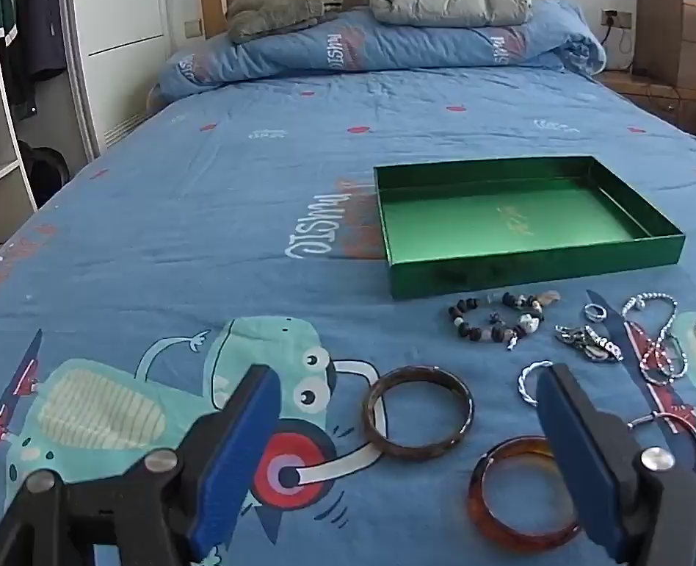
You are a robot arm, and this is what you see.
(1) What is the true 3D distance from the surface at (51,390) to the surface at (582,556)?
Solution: approx. 42.8 centimeters
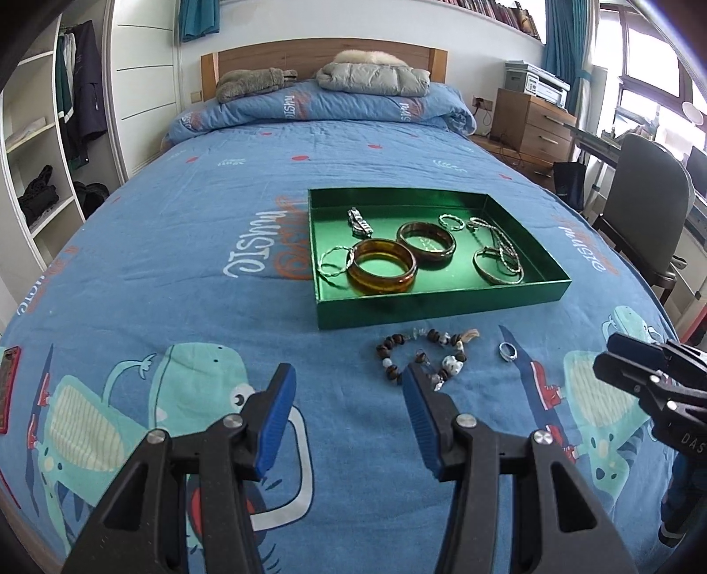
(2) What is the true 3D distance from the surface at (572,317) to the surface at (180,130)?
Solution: approx. 153.6 centimeters
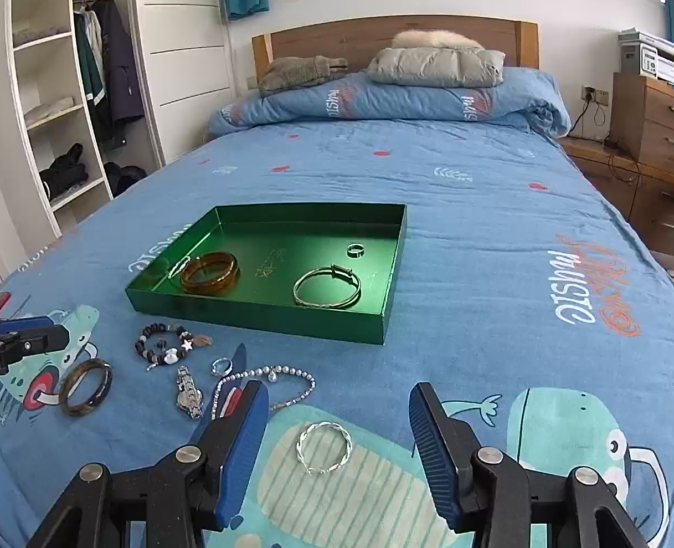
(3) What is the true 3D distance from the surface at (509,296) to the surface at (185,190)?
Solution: approx. 72.5 centimeters
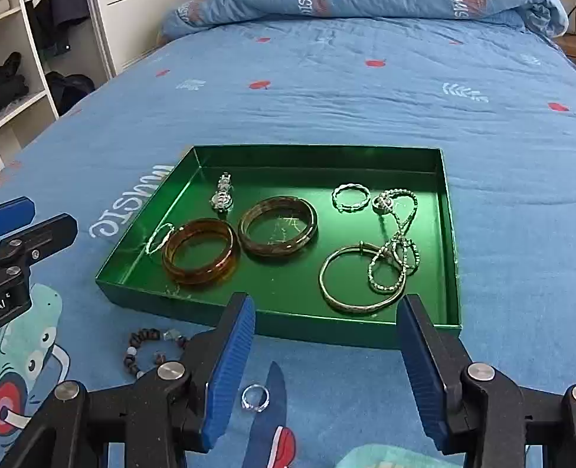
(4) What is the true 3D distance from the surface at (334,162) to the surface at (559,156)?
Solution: approx. 30.7 centimeters
